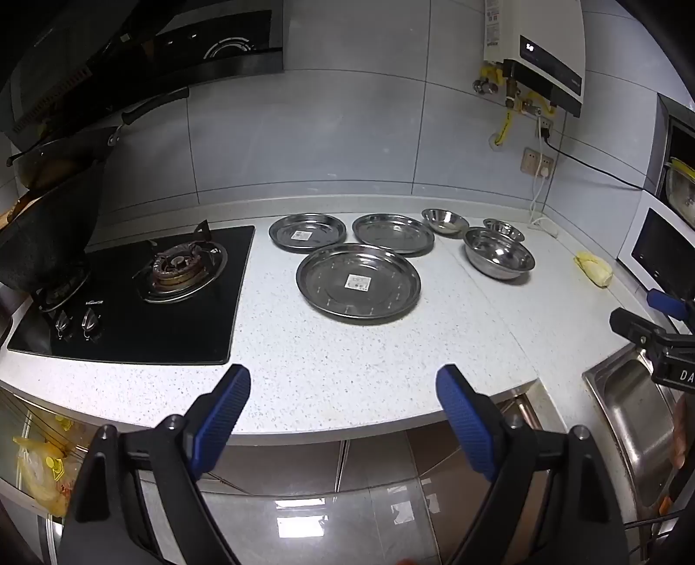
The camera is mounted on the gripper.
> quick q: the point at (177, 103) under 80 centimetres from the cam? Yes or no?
Yes.
